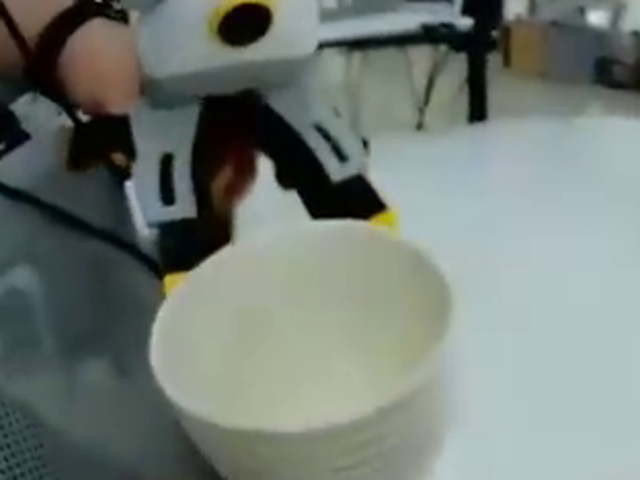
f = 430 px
(1) How far away from the viewer does pixel (608,271) sit in metres? No need to be exact.
Solution: Maybe 0.26 m.
(2) Farther one, pixel (602,70) or pixel (187,101)?
Solution: Pixel (602,70), by depth.
(3) Say the depth of pixel (89,161). Report lengths in metres. No need to be exact.
Solution: The camera is 0.18 m from pixel (89,161).
(4) How far is pixel (620,19) to pixel (187,101) in metres? No need to be exact.
Solution: Approximately 5.67 m.
(5) Report the depth value at pixel (425,11). Report lengths in metres. No need to be exact.
Solution: Pixel (425,11) sits about 0.60 m away.
(6) I want to know how far pixel (362,29) is from the camera. Report lengths in metres. No need to be exact.
Solution: Its depth is about 0.56 m.
(7) Where along the depth axis is pixel (620,19), counting from the camera in metres? No need to be exact.
Solution: Estimated at 3.78 m.
